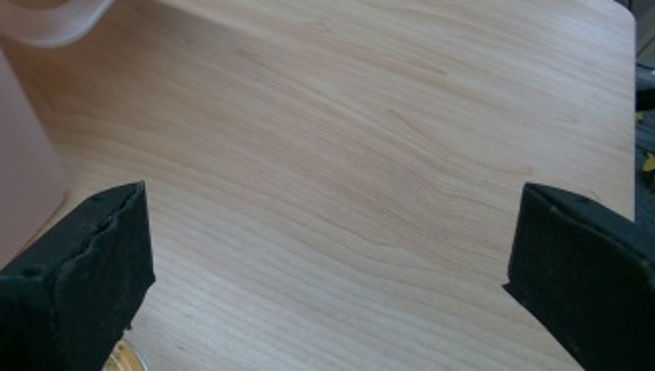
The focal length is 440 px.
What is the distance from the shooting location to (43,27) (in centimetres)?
18.3

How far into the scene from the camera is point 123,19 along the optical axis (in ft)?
1.026

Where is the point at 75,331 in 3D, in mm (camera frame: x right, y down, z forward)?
(-38, 22, 64)

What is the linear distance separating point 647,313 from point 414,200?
0.644 feet

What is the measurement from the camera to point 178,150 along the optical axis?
0.842 ft

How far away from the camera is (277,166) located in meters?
0.261

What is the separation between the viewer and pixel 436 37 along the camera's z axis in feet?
1.156

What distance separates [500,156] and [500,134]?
0.064 ft

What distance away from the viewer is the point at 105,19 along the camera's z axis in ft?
1.021

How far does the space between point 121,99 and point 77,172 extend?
59 millimetres

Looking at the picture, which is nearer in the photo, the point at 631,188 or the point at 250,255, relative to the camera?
the point at 250,255

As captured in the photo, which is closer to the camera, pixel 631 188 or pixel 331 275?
pixel 331 275

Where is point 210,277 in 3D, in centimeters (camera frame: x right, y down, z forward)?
(-5.9, 4.6, 21.8)

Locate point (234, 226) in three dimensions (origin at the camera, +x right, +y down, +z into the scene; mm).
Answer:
(-51, 22, 235)

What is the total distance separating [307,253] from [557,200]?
6.38 inches

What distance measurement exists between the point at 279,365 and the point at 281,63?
20.3 cm

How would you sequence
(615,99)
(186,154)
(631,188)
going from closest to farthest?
(186,154) → (631,188) → (615,99)

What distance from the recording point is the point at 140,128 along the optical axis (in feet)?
0.856

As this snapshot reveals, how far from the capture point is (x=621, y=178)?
0.974 ft

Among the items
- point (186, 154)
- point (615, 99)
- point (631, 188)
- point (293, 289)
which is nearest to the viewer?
point (293, 289)

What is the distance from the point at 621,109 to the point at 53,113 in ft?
1.286

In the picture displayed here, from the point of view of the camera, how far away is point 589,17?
40.0 centimetres

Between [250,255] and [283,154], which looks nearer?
[250,255]
